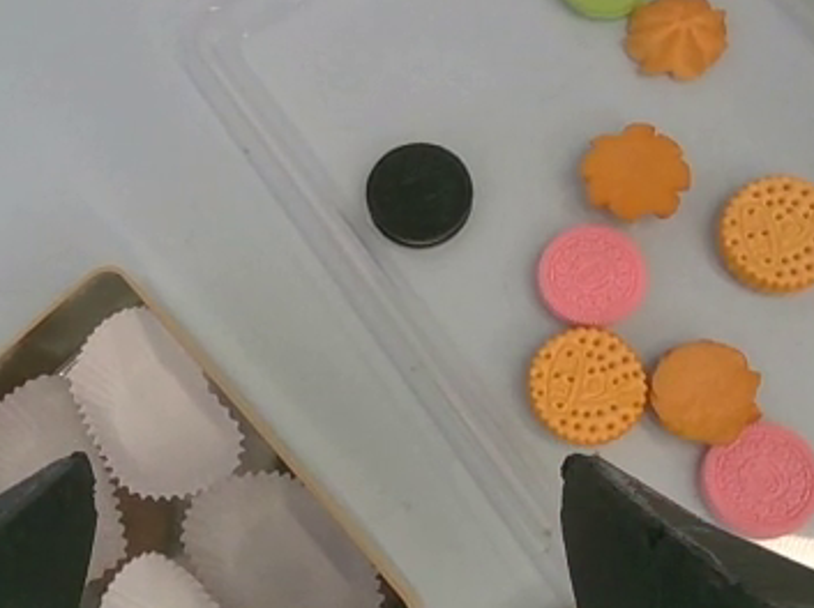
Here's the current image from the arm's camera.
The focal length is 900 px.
Which side of the image should the cookies move toward to become horizontally centred? Answer: Left.
Would the gripper's fingertips be short of the cookies after a 90 millimetres push forward? True or false? Answer: True.
